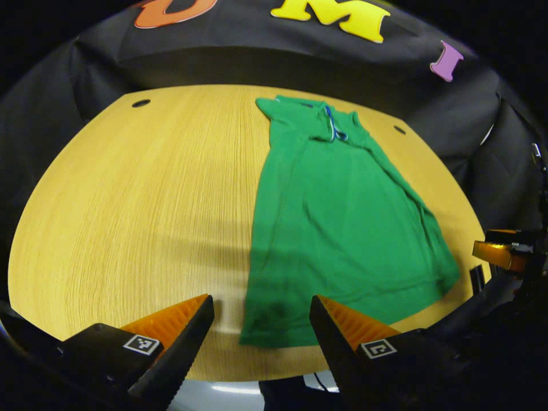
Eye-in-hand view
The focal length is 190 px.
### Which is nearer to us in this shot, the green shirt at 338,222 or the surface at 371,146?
The green shirt at 338,222.

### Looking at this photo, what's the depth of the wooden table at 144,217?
16.3cm.

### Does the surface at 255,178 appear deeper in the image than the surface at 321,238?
Yep.

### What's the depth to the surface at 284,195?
20.6cm.

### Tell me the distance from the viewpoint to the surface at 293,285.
15.3cm.

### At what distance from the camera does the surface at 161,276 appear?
13.5cm.

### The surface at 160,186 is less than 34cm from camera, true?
Yep.

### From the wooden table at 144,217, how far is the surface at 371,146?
39.5cm.

